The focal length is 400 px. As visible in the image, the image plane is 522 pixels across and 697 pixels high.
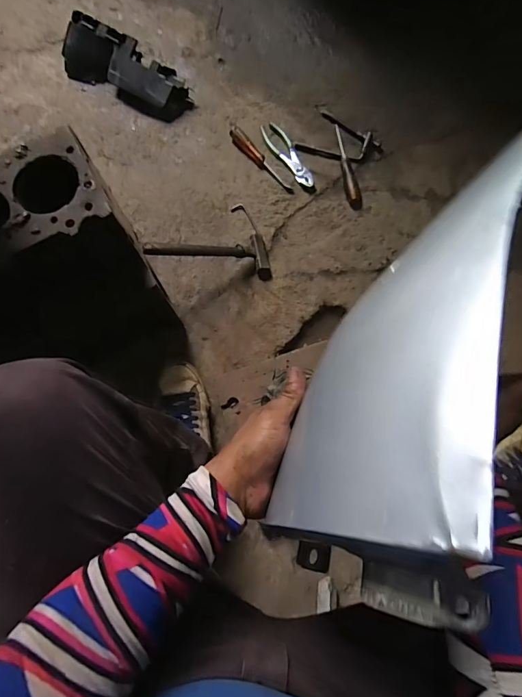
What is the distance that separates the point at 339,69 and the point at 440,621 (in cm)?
118.3

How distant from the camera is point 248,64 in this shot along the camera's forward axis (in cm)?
102.4

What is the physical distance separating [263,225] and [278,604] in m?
0.742

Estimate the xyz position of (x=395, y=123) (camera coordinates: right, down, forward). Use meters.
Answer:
(0.325, -0.542, 0.966)

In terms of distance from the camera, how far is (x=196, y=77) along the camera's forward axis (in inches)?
39.91

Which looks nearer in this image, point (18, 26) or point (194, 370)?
point (194, 370)

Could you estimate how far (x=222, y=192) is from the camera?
911 millimetres

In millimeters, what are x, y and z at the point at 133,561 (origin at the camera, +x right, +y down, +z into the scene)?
(-94, 157, 294)

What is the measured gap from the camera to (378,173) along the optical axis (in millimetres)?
927

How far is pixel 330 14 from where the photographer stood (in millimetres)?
1063

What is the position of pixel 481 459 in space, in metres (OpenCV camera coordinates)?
(0.107, 0.054, 0.195)

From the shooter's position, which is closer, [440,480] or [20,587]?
[440,480]

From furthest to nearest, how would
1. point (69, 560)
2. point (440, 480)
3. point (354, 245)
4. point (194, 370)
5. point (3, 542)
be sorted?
point (354, 245), point (194, 370), point (69, 560), point (3, 542), point (440, 480)

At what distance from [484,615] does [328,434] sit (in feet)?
0.428

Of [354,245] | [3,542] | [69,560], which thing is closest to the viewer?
[3,542]

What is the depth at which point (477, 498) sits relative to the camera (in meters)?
0.189

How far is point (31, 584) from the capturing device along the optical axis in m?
0.298

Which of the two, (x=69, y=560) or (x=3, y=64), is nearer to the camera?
(x=69, y=560)

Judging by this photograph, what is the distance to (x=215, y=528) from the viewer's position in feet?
1.049

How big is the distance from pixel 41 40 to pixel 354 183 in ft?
2.989

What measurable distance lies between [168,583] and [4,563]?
11.8cm

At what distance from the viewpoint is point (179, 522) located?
31.2cm

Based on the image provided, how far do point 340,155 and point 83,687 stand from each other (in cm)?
98.8
